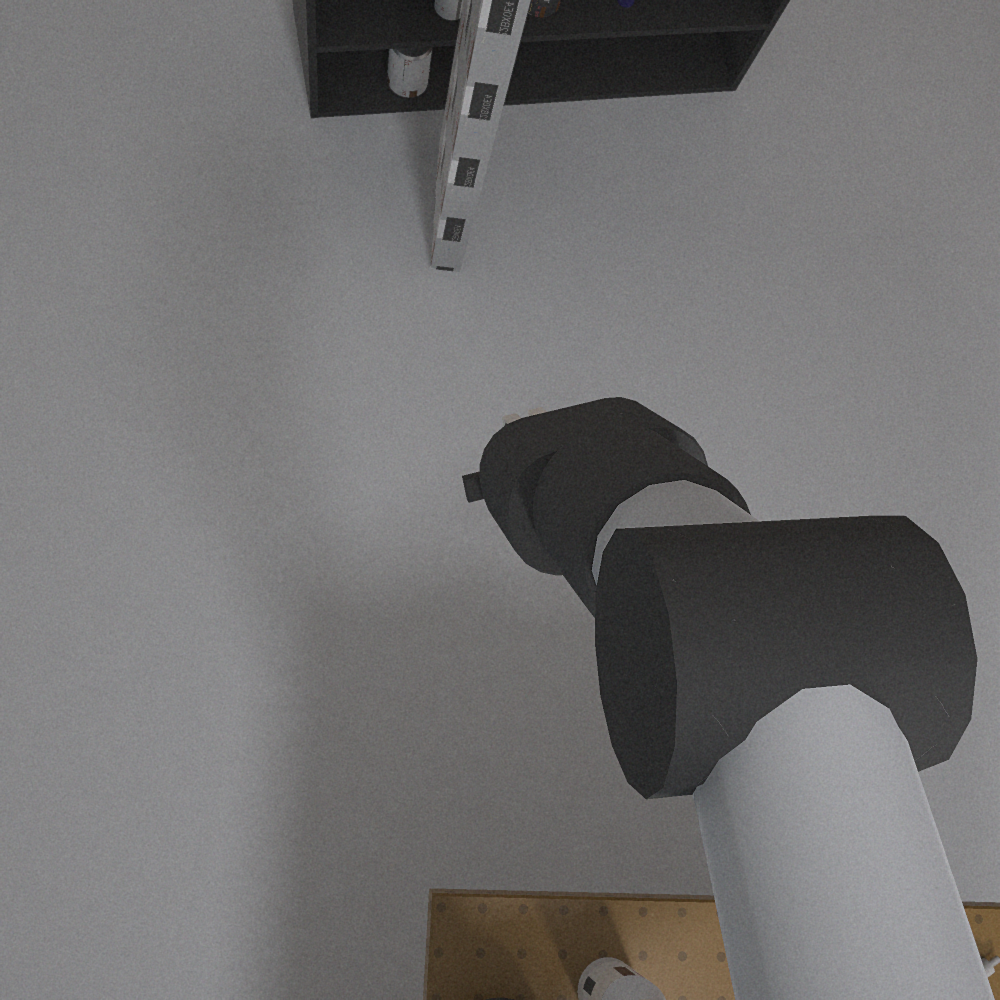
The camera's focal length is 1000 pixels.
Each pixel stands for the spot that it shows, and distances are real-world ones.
Operator: distance between the spot at pixel [280, 655] and the spot at pixel [264, 435]?
Robot: 0.36 metres
Operator: Between the spot at pixel [221, 248] and the spot at pixel [931, 801], how far is it?
Robot: 1.52 metres
Operator: Please tell me the depth of the spot at pixel [41, 630] as seen from the camera.
Robot: 1.52 metres
Operator: depth from camera for the spot at pixel [264, 435]
Robot: 1.65 metres
